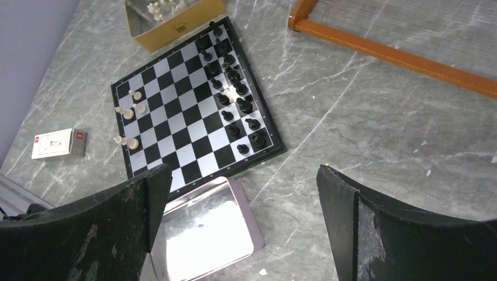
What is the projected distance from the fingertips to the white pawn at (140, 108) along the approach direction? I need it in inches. 10.5 in ahead.
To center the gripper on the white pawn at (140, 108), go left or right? Confirmed: left.
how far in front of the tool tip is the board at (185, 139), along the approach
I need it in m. 0.201 m in the pointing direction.
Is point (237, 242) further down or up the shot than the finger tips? Point (237, 242) is further down in the shot.
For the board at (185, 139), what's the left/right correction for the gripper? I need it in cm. 11.2 cm left or so.
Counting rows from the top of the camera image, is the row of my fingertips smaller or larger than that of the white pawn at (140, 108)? The row number is larger for the fingertips.
